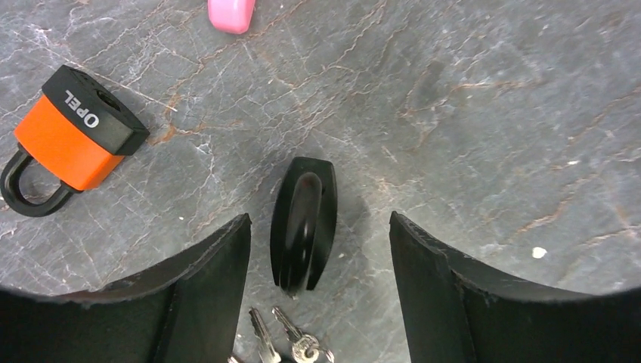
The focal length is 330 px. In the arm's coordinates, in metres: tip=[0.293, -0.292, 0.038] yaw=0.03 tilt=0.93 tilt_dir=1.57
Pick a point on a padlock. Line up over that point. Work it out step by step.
Padlock: at (78, 131)
Going straight down, the gripper lands at: (319, 219)
Gap right in the image ≈ -0.111 m
Gap up in the image ≈ 0.042 m
Image right, in the arm's axes = (cos(yaw), sin(yaw)) = (cos(0.03), sin(0.03)) = (1.000, 0.030)
Image up, in the arm's axes = (-sin(yaw), cos(yaw)) = (-0.030, 1.000)
Move = gap right * image right + gap up * image up = -0.111 * (1.000, 0.030) + 0.042 * (-0.030, 1.000) = (-0.112, 0.039) m
Goal = tip + move = (0.293, -0.292) + (-0.112, 0.039) = (0.181, -0.253) m
Length of the move = sqrt((-0.112)^2 + 0.039^2) = 0.119 m
Lined up already (within 0.02 m)? 0.119 >= 0.02, so no
